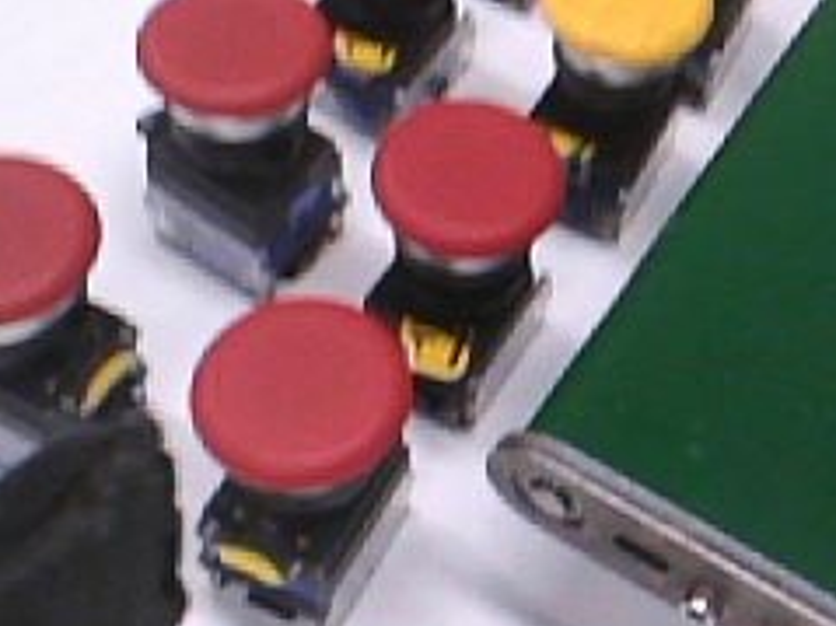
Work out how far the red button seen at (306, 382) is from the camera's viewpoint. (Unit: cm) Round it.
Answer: Close to 31 centimeters.
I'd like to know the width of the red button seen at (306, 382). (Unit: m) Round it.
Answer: Maybe 0.04 meters.
